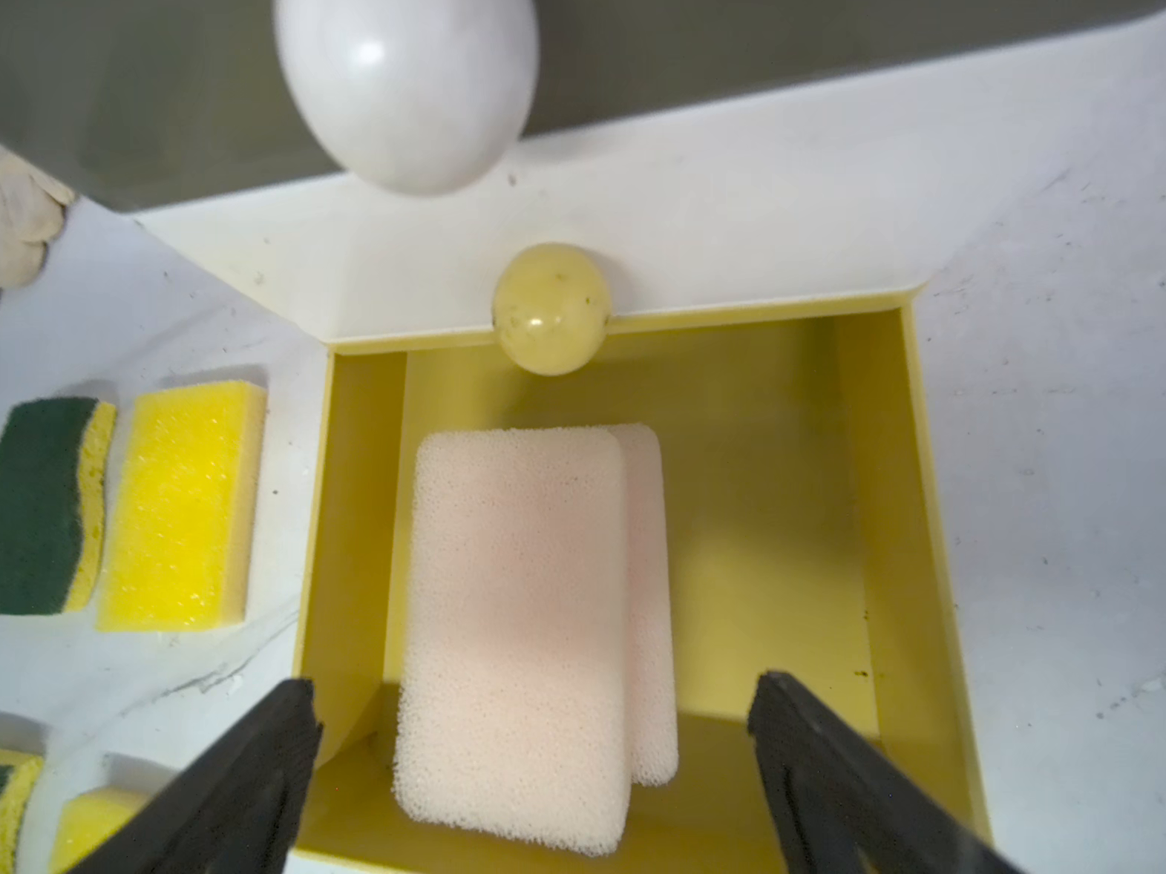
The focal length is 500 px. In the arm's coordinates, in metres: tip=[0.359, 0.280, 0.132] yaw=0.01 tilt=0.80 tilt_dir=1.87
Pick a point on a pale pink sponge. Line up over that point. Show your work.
Pale pink sponge: pixel (510, 754)
Where the gripper would land: (589, 658)
Gap right in the picture ≈ -0.024 m
Gap up in the picture ≈ -0.027 m
Picture right, in the arm's axes = (cos(yaw), sin(yaw)) = (cos(0.01), sin(0.01)) = (1.000, 0.010)
Picture up, in the arm's axes = (-sin(yaw), cos(yaw)) = (-0.010, 1.000)
Move = gap right * picture right + gap up * picture up = -0.024 * (1.000, 0.010) + (-0.027) * (-0.010, 1.000) = (-0.024, -0.027) m
Target = tip + move = (0.359, 0.280) + (-0.024, -0.027) = (0.335, 0.253) m
Length of the move = sqrt((-0.024)^2 + (-0.027)^2) = 0.036 m
Lined up already (within 0.02 m)? 0.036 >= 0.02, so no
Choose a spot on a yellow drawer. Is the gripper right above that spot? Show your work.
Yellow drawer: pixel (777, 399)
Where the gripper would land: (589, 658)
Gap right in the picture ≈ 0.071 m
Gap up in the picture ≈ 0.086 m
Picture right, in the arm's axes = (cos(yaw), sin(yaw)) = (cos(0.01), sin(0.01)) = (1.000, 0.010)
Picture up, in the arm's axes = (-sin(yaw), cos(yaw)) = (-0.010, 1.000)
Move = gap right * picture right + gap up * picture up = 0.071 * (1.000, 0.010) + 0.086 * (-0.010, 1.000) = (0.070, 0.087) m
Target = tip + move = (0.359, 0.280) + (0.070, 0.087) = (0.429, 0.367) m
Length of the move = sqrt(0.070^2 + 0.087^2) = 0.112 m
Lined up (within 0.02 m)? 0.112 >= 0.02, so no
